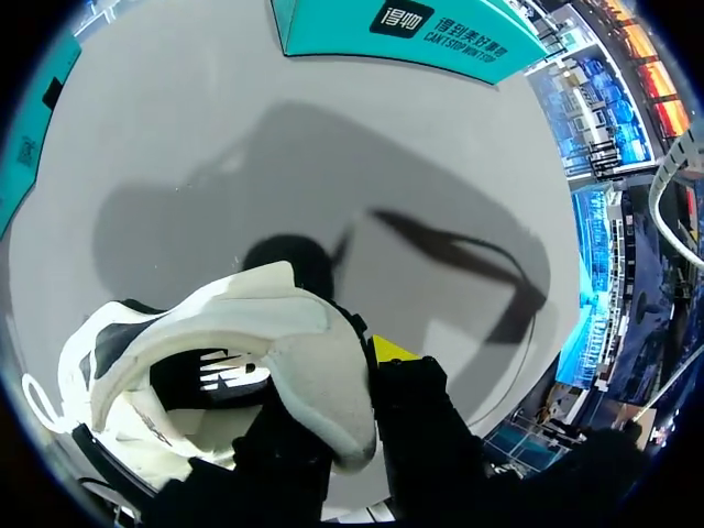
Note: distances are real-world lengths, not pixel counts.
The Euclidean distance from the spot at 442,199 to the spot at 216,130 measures 0.23 m.
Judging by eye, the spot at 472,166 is 0.25 m from the camera.
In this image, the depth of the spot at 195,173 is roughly 0.15 m.
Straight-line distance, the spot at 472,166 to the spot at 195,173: 0.30 m.
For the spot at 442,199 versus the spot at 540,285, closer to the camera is the spot at 442,199.
